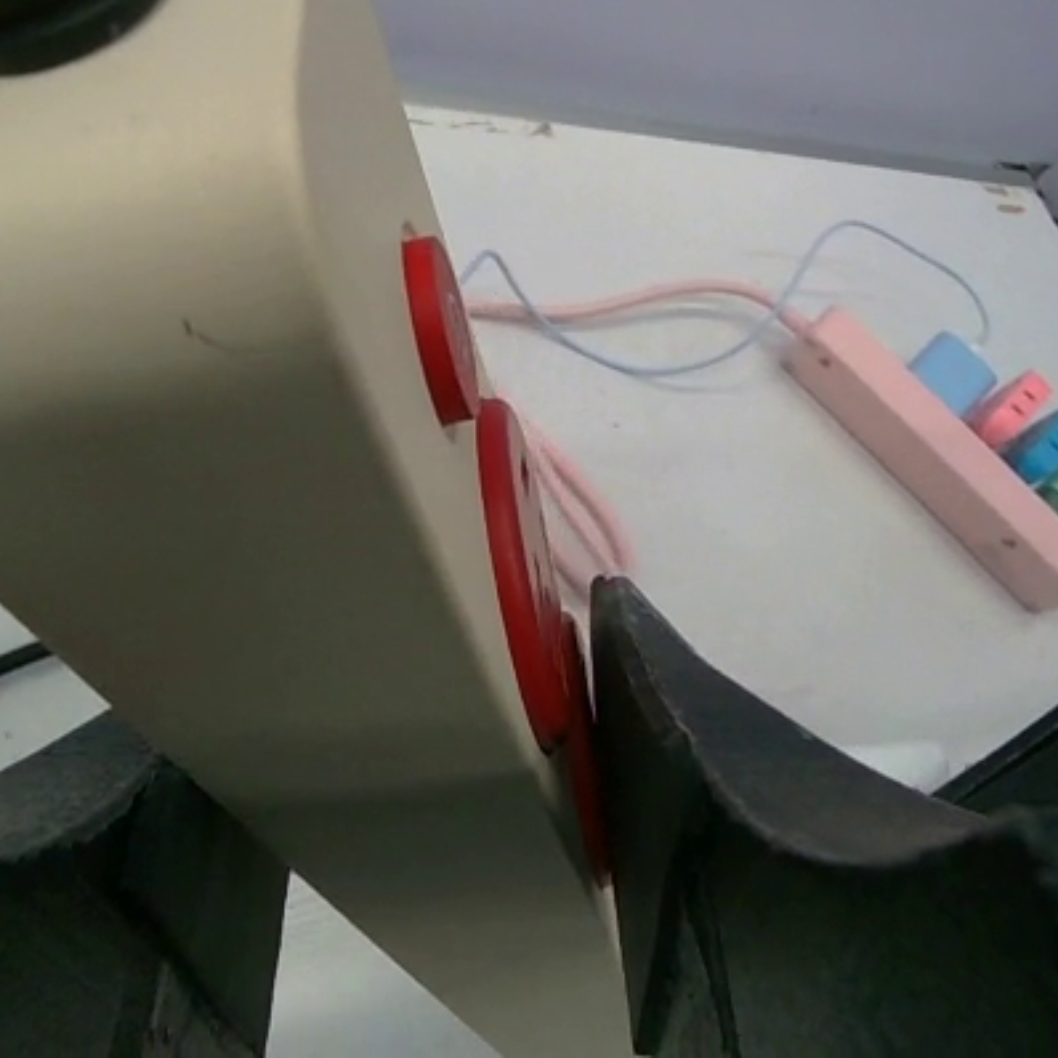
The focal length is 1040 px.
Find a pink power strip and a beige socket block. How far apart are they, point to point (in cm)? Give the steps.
Pink power strip: pixel (960, 479), depth: about 54.6 cm
Beige socket block: pixel (91, 315), depth: about 4.9 cm
Difference in the image plane: about 25.8 cm
Depth difference = 54.6 - 4.9 = 49.7 cm
Straight-line distance = sqrt(difference in the image plane^2 + depth difference^2) = sqrt(25.8^2 + 49.7^2) = 56.0 cm
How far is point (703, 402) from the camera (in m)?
0.556
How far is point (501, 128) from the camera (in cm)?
61.1
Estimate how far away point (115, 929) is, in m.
0.068
